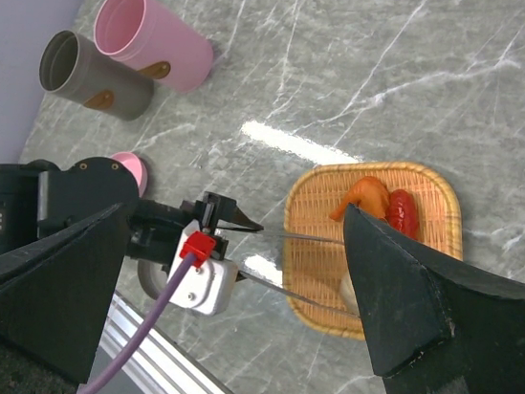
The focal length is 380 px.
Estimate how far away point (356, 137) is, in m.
0.481
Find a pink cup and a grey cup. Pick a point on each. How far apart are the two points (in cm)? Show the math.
Pink cup: pixel (139, 32), depth ≈ 49.9 cm
Grey cup: pixel (79, 74), depth ≈ 56.4 cm
Difference in the image plane ≈ 11.5 cm
Depth difference = 56.4 - 49.9 = 6.5 cm
Total distance = sqrt(difference in the image plane^2 + depth difference^2) = sqrt(11.5^2 + 6.5^2) = 13.2 cm
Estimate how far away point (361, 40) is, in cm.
50.2
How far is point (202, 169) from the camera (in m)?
0.597
